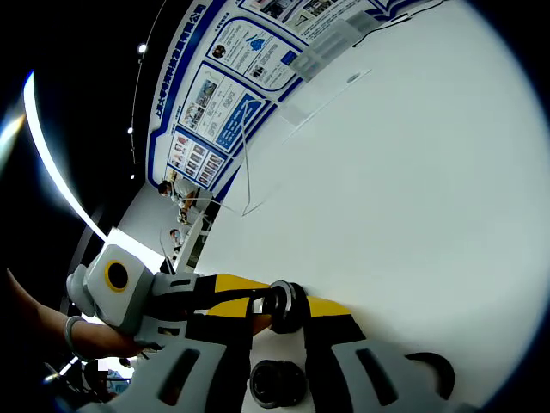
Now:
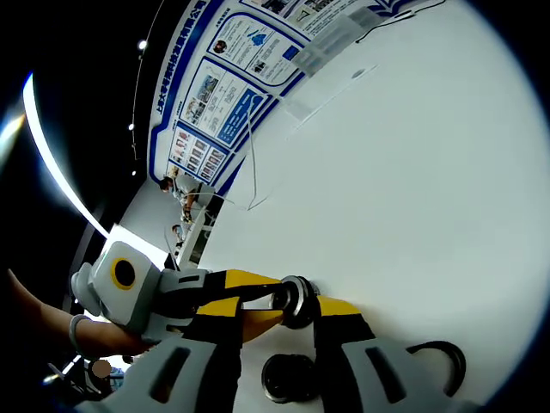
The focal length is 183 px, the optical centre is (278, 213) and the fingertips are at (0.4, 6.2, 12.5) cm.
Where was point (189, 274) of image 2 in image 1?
[181, 278]
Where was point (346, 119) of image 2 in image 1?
[340, 124]
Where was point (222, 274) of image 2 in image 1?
[212, 278]
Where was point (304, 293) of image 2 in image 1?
[292, 297]
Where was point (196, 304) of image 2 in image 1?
[188, 307]
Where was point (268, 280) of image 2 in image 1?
[257, 284]
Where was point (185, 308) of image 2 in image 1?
[176, 312]
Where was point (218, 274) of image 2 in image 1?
[209, 277]
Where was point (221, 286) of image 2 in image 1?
[211, 290]
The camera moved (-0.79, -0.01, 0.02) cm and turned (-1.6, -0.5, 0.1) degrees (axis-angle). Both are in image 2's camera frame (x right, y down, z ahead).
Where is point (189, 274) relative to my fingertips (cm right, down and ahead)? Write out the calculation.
In image 1: (181, 278)
Lens distortion: too large to triangulate
Depth ≈ 15.5 cm
Right of the camera ≈ -8.6 cm
Down from the camera ≈ 6.0 cm
Offset = (right, down, depth) − fingertips = (-8.6, 6.0, 15.5) − (0.4, 6.2, 12.5) = (-9.0, -0.2, 3.0) cm
Between the fingers? no
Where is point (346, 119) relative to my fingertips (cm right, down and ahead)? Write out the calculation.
In image 1: (340, 124)
Lens distortion: too large to triangulate
Depth ≈ 23.2 cm
Right of the camera ≈ 10.2 cm
Down from the camera ≈ -14.0 cm
Offset = (right, down, depth) − fingertips = (10.2, -14.0, 23.2) − (0.4, 6.2, 12.5) = (9.8, -20.2, 10.7) cm
Between the fingers? no
